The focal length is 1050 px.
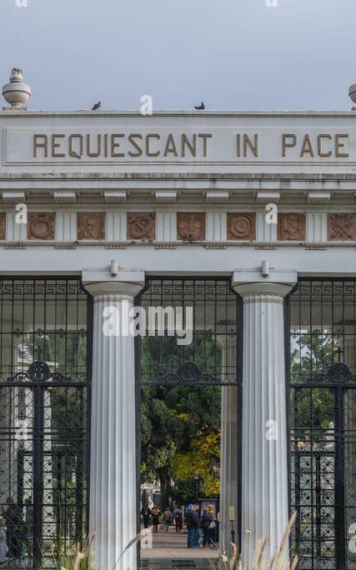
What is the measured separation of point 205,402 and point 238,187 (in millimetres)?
24733

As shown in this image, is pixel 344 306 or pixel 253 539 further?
pixel 344 306

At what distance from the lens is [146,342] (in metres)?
36.8

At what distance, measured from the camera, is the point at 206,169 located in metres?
23.0

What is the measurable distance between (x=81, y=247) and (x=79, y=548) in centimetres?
1548

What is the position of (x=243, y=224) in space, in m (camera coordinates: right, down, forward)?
(1.43, -1.31, 23.10)

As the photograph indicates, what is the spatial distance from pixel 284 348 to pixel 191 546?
1563cm

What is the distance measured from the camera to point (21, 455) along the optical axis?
2368 centimetres

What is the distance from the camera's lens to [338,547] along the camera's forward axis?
75.1ft

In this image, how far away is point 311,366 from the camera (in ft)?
79.4

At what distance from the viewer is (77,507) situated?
75.3 feet

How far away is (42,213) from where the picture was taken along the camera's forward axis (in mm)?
23020

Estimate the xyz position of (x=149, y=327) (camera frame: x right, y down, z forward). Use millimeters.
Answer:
(-661, 982, 24438)

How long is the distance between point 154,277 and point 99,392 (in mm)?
2894

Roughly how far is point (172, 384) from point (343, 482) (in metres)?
4.45

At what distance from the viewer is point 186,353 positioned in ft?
121

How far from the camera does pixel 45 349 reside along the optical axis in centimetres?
2375

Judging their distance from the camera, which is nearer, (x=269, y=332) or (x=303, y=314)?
(x=269, y=332)

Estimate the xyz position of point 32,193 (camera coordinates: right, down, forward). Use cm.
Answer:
(-312, -195, 2256)

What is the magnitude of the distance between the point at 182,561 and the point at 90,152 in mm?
11272
